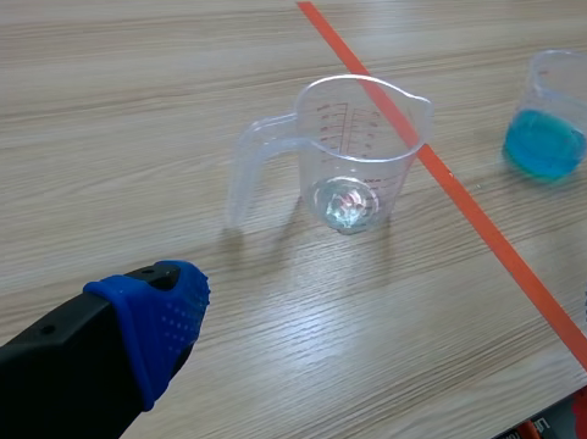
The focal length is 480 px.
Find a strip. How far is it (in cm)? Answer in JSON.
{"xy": [529, 282], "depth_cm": 37.8}
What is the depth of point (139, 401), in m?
0.091
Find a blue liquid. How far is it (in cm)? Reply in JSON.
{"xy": [547, 148], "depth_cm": 43.4}
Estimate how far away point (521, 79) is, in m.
0.568
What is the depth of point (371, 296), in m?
0.345
